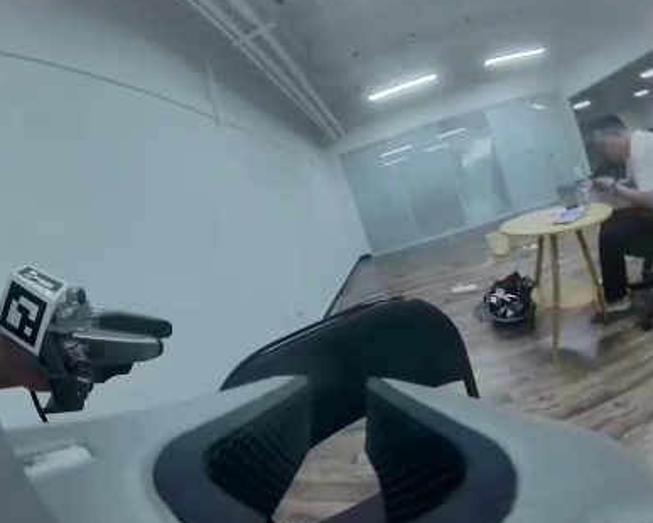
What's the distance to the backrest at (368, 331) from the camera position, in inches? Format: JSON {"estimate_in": 14.2}
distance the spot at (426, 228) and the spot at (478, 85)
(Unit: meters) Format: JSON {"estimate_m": 3.119}
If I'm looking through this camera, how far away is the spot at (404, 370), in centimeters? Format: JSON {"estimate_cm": 37.2}
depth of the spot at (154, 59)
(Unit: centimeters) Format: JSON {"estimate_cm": 118.1}
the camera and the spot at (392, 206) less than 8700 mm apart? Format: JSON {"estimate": true}
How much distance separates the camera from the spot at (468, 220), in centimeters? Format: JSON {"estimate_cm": 456.2}
